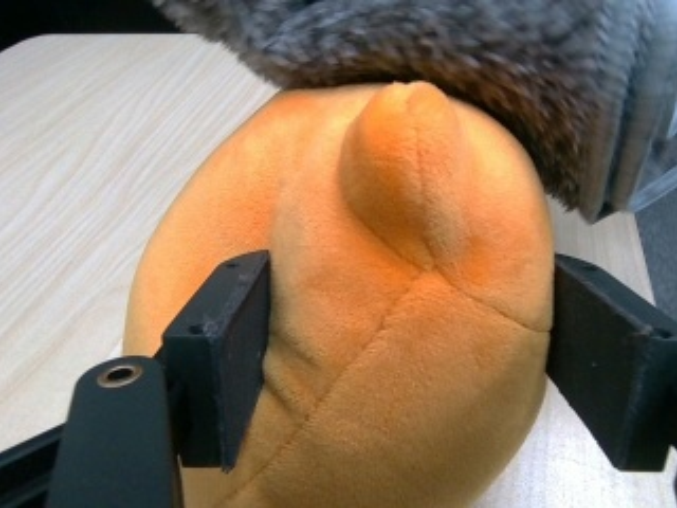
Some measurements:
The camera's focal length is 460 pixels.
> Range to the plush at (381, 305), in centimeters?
8.1 centimeters.
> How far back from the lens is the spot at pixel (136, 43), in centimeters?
48.7 centimeters.
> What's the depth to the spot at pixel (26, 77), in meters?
0.454 meters.
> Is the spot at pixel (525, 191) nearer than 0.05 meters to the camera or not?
No.
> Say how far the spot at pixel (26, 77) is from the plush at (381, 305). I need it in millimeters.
514 millimeters.
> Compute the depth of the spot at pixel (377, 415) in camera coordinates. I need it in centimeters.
8.0 centimeters.
